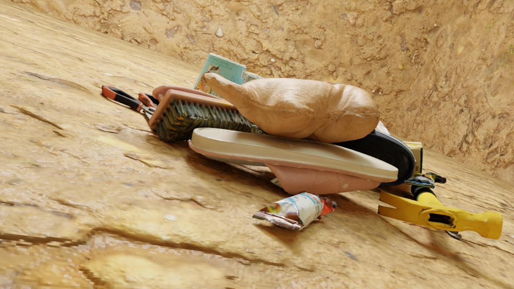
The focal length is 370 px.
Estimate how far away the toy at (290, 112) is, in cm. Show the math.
Edges: (211, 88), (378, 109)
Real size ≈ 21.0 cm
Apparent size = √((378 - 211)² + (109 - 88)²) = 168 px
Distance from the camera = focal length × real size / apparent size = 370 × 21.0 / 168 = 46.2 cm
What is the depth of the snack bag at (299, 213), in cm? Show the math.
Edges: (253, 216), (336, 203)
Real size ≈ 8.0 cm
Apparent size = √((336 - 253)² + (216 - 203)²) = 84 px
Distance from the camera = focal length × real size / apparent size = 370 × 8.0 / 84 = 35.2 cm
